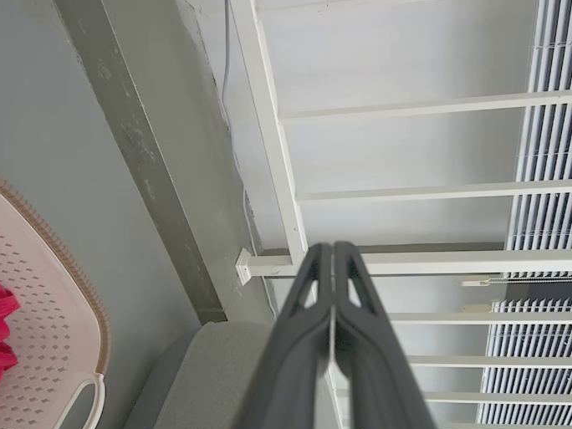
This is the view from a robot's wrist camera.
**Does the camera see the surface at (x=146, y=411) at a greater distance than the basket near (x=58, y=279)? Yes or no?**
yes

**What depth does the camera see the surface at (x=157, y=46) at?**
78.7 cm

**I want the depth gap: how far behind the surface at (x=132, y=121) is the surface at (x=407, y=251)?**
30.5 cm

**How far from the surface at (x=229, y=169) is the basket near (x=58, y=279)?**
63.1 cm

